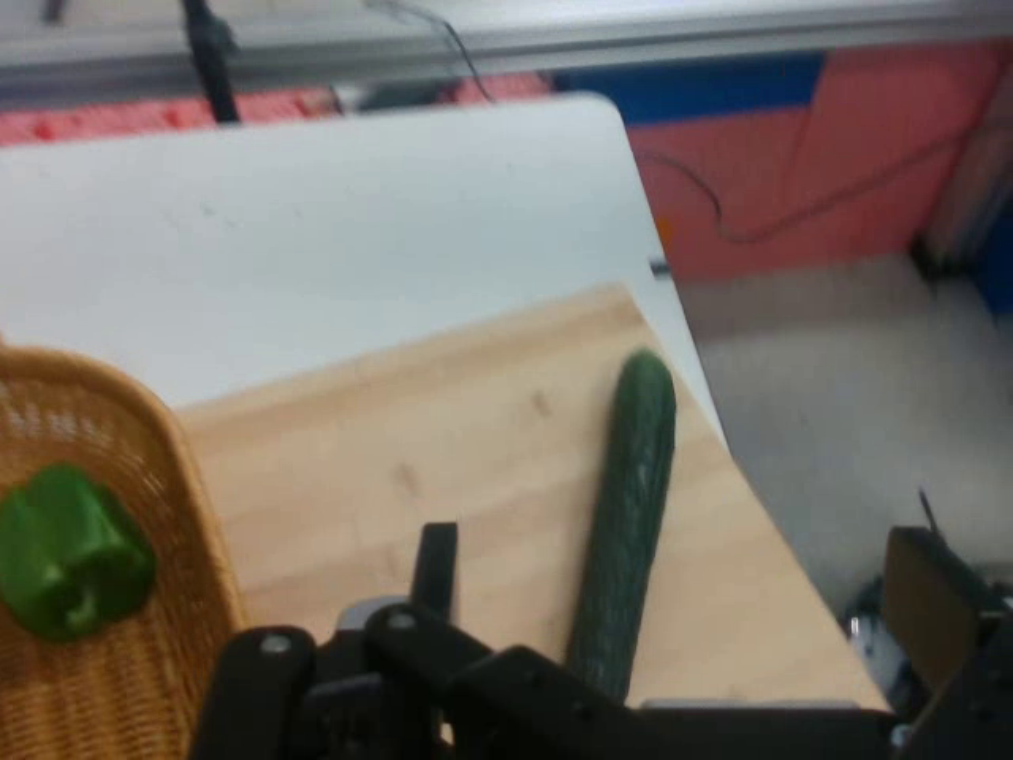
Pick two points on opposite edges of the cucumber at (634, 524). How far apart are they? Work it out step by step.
True size ≈ 3.8 cm
Edge pixels: (591, 517), (660, 529)
Apparent size = √((660 - 591)² + (529 - 517)²) = 70 px
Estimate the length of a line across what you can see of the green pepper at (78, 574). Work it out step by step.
True size ≈ 8.5 cm
Edge pixels: (17, 488), (112, 623)
Apparent size = √((112 - 17)² + (623 - 488)²) = 165 px
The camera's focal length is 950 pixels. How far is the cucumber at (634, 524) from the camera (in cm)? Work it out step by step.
Depth = focal length · true size / apparent size = 950 · 3.8 / 70 = 51.6 cm
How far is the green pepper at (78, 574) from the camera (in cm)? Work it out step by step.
Depth = focal length · true size / apparent size = 950 · 8.5 / 165 = 48.9 cm
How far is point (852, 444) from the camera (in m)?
1.220
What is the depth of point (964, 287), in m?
1.371
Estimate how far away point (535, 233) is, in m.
0.698
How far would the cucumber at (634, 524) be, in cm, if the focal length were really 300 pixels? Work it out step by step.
Depth = focal length · true size / apparent size = 300 · 3.8 / 70 = 16.3 cm
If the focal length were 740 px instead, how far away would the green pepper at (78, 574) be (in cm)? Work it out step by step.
Depth = focal length · true size / apparent size = 740 · 8.5 / 165 = 38.1 cm
